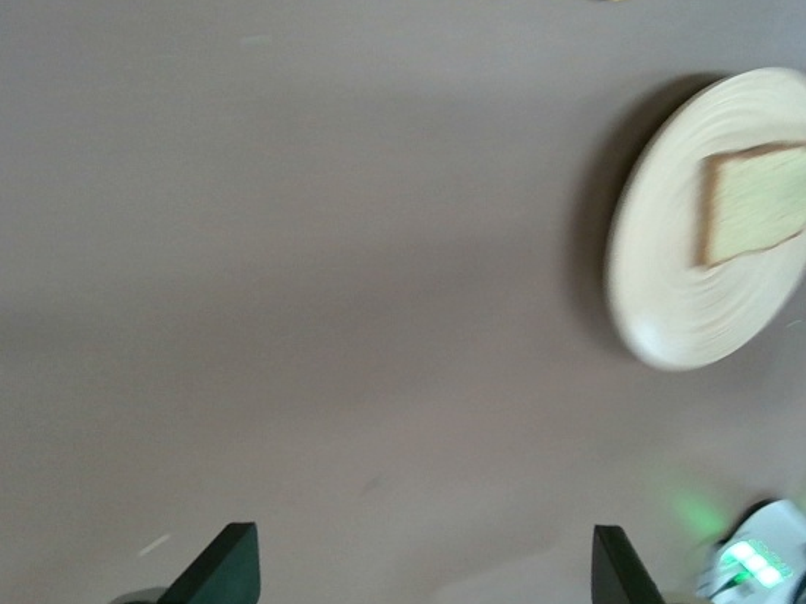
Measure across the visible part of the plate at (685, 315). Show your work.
Actual span ≈ 30.0 cm
Opposite edges: (659, 368), (783, 69)
Span in pixels = √((783 - 659)² + (368 - 69)²) = 324 px
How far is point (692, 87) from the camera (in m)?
0.521
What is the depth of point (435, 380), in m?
0.520
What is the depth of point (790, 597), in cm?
84.2
